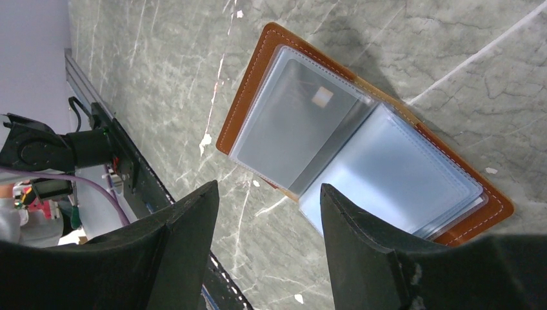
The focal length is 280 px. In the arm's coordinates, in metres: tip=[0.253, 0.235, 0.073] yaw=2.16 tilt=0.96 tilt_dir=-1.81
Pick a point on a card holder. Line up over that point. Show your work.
Card holder: pixel (278, 38)
Going straight down, the gripper lands at: (323, 169)
Offset right in the image ≈ -0.013 m
Offset up in the image ≈ 0.080 m
Image right, in the arm's axes = (cos(yaw), sin(yaw)) = (cos(2.16), sin(2.16)) = (-0.556, 0.831)
Image up, in the arm's axes = (-sin(yaw), cos(yaw)) = (-0.831, -0.556)
Move = offset right * image right + offset up * image up = -0.013 * (-0.556, 0.831) + 0.080 * (-0.831, -0.556) = (-0.059, -0.055) m
Goal = tip + move = (0.253, 0.235) + (-0.059, -0.055) = (0.194, 0.180) m
Length of the move = sqrt((-0.059)^2 + (-0.055)^2) = 0.081 m
Lined up already (within 0.02 m)? 0.081 >= 0.02, so no
